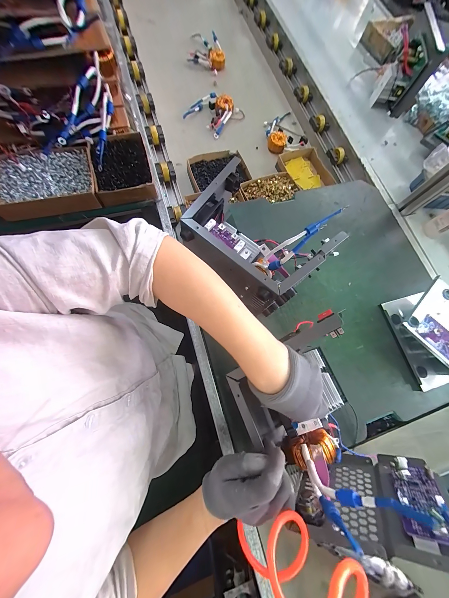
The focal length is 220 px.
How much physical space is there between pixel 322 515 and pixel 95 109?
0.852 meters

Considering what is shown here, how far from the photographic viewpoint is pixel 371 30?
31.77 inches

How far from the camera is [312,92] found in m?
0.776

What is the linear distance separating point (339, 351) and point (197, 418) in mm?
422

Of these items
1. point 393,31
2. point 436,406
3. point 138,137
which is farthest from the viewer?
point 393,31

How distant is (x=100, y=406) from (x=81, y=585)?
0.487 ft

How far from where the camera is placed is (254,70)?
841 millimetres

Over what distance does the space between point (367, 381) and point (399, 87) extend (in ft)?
2.968

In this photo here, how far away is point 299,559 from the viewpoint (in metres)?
0.260

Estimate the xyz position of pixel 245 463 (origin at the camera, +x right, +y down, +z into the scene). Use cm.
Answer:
(2.6, 20.9, 27.4)

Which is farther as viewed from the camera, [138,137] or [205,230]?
[138,137]

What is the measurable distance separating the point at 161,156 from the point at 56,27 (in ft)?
1.098

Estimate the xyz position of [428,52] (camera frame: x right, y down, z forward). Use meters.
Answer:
(0.592, -0.718, 0.627)

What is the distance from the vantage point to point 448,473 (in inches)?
16.75

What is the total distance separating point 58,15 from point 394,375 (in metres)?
0.898

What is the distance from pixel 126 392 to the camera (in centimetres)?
30.9

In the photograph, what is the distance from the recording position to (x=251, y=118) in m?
0.791

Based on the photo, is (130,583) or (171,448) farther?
(171,448)

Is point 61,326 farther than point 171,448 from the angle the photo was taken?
No

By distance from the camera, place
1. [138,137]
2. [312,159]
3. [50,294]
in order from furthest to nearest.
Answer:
[312,159] > [138,137] > [50,294]

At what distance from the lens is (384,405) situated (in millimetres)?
444

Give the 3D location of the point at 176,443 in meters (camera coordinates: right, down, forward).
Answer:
(-0.111, 0.335, 0.498)

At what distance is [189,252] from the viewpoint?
0.283 metres
